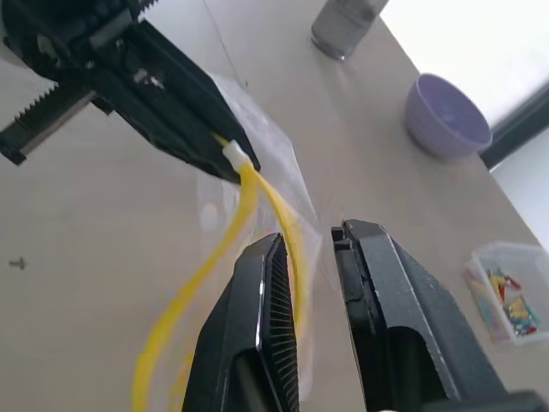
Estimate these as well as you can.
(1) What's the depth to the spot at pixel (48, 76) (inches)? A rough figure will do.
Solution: The spot at pixel (48, 76) sits about 5 inches away.
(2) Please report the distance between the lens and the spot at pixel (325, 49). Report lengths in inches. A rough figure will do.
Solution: About 21 inches from the camera.
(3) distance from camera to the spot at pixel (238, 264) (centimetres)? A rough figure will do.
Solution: Somewhere near 8 centimetres.
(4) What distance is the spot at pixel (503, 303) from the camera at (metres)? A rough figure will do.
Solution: The spot at pixel (503, 303) sits about 0.42 metres away.
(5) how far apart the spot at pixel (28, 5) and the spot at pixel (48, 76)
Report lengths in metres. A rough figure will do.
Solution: Just about 0.03 metres.
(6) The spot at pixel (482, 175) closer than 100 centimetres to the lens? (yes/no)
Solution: Yes
